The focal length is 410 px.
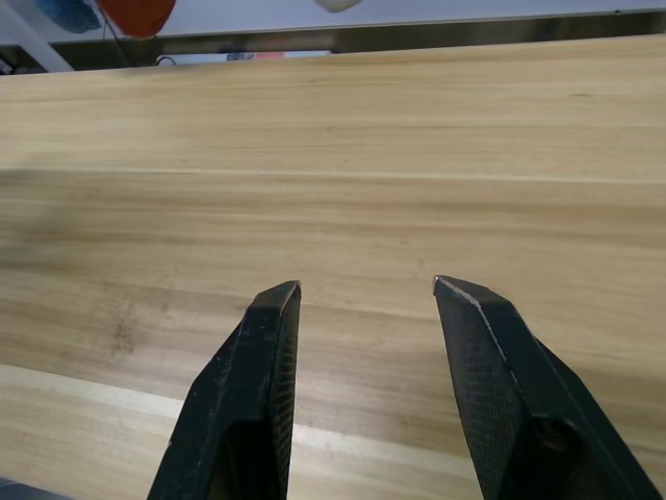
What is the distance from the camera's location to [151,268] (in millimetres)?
260

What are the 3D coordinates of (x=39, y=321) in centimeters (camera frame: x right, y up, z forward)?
(-18.6, -4.4, 25.9)

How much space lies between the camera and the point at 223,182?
0.28m

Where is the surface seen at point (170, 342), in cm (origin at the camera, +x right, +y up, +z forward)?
(-9.3, -5.2, 23.5)

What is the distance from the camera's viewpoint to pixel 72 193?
301 mm

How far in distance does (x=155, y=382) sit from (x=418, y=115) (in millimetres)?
227

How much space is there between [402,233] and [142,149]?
20.8cm

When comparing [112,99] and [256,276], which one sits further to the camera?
[112,99]

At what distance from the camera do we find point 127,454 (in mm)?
213

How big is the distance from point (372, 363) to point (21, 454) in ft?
0.65

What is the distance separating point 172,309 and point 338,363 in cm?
10.7

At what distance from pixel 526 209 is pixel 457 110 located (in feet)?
0.27

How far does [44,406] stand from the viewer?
0.766 feet

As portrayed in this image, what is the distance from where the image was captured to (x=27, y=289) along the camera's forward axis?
27.1 cm

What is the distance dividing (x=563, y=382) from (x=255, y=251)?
8.11 inches

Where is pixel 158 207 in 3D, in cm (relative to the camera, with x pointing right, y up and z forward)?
(-11.9, 3.0, 28.0)

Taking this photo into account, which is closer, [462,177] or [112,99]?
[462,177]

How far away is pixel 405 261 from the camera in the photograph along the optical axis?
0.23 metres

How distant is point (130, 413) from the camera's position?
22.1 cm

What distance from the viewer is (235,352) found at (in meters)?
0.07
